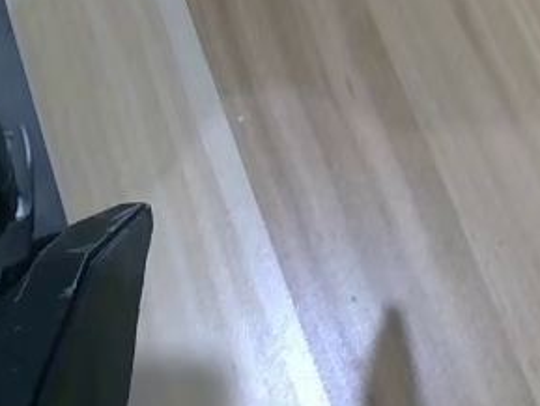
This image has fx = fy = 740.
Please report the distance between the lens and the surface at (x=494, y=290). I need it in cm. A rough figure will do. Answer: Roughly 22 centimeters
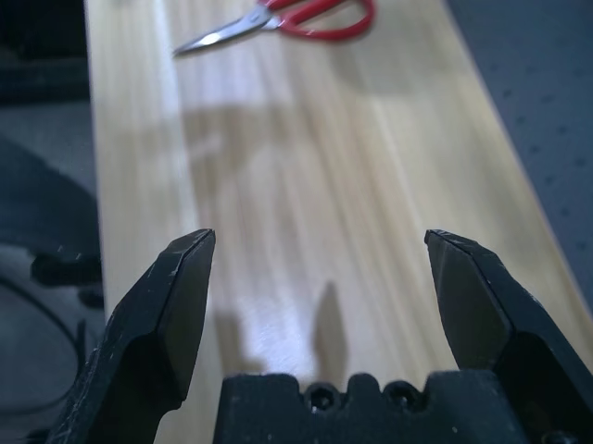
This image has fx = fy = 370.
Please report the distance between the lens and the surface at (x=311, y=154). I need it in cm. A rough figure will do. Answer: Roughly 24 centimeters
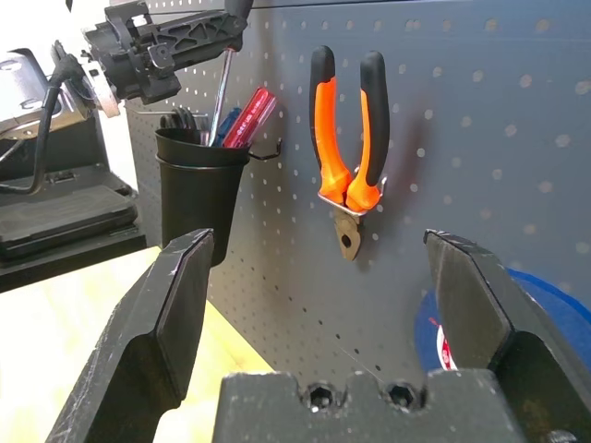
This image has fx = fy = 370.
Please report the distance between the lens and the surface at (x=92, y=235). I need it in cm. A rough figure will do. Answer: Roughly 99 centimeters
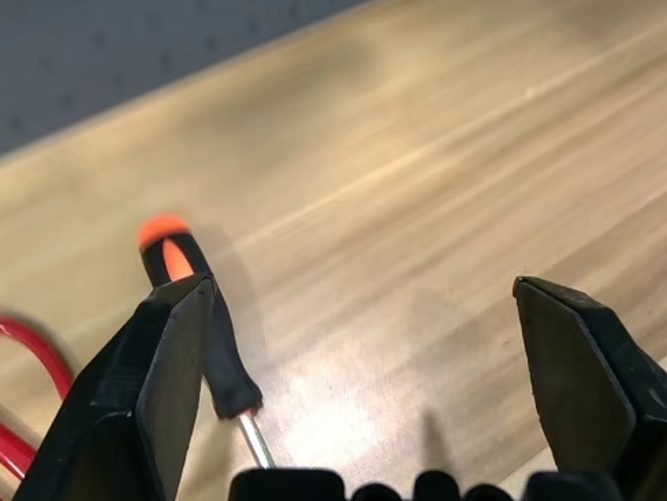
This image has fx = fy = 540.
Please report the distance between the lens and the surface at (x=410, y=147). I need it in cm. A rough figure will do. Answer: Roughly 26 centimeters
